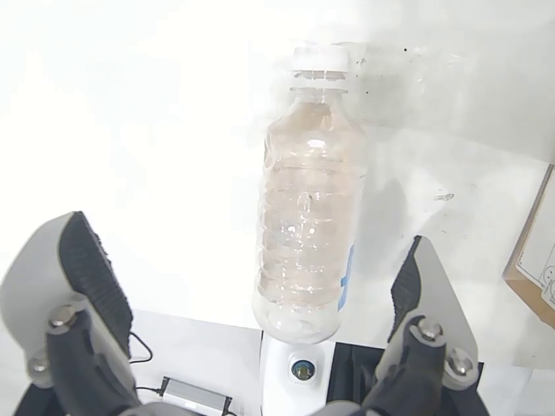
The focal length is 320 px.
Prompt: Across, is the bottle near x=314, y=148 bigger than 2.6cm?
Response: Yes

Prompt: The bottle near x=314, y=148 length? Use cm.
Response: 17.6

